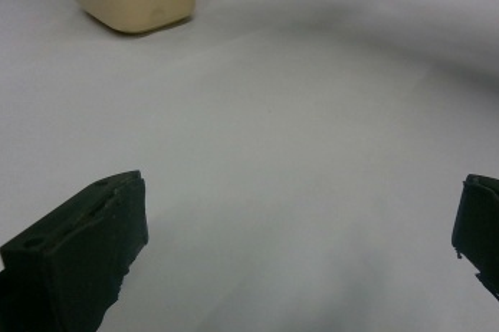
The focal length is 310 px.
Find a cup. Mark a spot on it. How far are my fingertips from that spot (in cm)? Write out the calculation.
Where the fingertips would meet: pixel (297, 193), depth ≈ 11.4 cm
Cup: pixel (138, 15), depth ≈ 24.1 cm
Forward = object depth - fingertip depth = 24.1 - 11.4 = 12.7 cm
Right of the fingertips ≈ -11.2 cm
Down from the fingertips ≈ -13.0 cm
Straight-line distance = √(forward² + right² + down²) = √(12.7² + (-11.2)² + (-13.0)²) = 21.3 cm
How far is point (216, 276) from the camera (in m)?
0.137
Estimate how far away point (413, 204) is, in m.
0.177
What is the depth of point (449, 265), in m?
0.155
